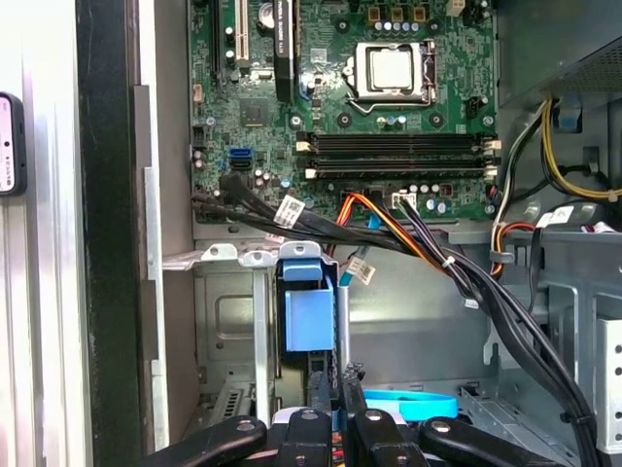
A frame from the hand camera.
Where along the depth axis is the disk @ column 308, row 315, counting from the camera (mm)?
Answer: 167 mm
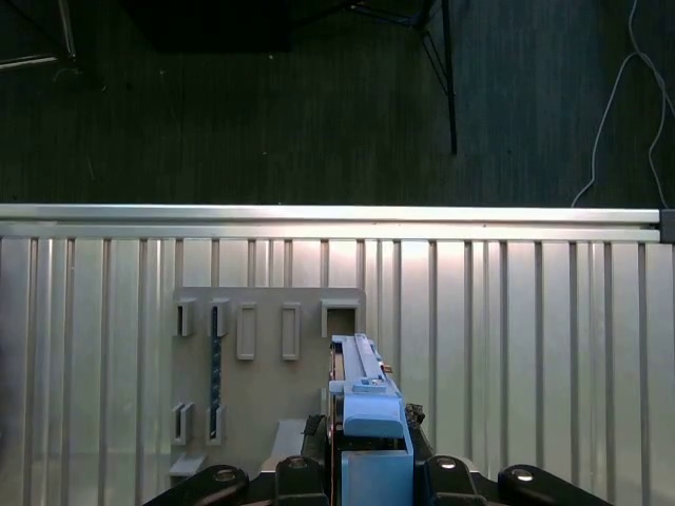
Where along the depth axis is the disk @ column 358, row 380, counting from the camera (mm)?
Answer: 155 mm
